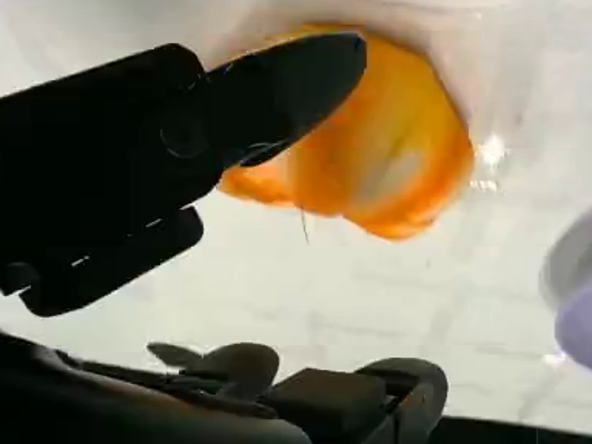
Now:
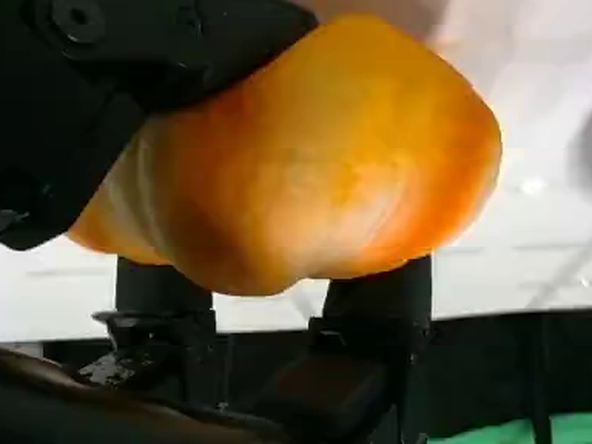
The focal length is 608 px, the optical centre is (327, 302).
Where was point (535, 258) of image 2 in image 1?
[520, 365]
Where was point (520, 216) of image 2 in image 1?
[508, 321]
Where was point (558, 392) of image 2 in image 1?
out of view
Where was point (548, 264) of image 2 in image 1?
[530, 374]
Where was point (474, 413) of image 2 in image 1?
out of view
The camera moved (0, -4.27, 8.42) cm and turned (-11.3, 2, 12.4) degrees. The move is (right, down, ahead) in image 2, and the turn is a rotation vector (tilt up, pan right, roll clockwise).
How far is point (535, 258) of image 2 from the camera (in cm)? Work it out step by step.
Same point in image 1: (520, 365)
Lens distortion: small
Without the rotation = (520, 365) rotated by (11.3, -2, -12.4) degrees = (494, 205)
Parallax in y = 205 - 258 = -53 px
Pixels from centre = 205 - 302 = -97 px
Depth = (focal length * move down - pixels from centre * move ahead) / parallax = (608 * (-4.27) - (-97) * 8.42) / (-53) = (-2596.16 - (-816.74)) / (-53) = -1779.42 / (-53) = 33.6 cm
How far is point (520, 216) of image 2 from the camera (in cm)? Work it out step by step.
Same point in image 1: (508, 321)
Lens distortion: small
Without the rotation = (508, 321) rotated by (11.3, -2, -12.4) degrees = (475, 164)
Parallax in y = 164 - 216 = -52 px
Pixels from centre = 164 - 302 = -138 px
Depth = (focal length * move down - pixels from centre * move ahead) / parallax = (608 * (-4.27) - (-138) * 8.42) / (-52) = (-2596.16 - (-1161.96)) / (-52) = -1434.2 / (-52) = 27.6 cm
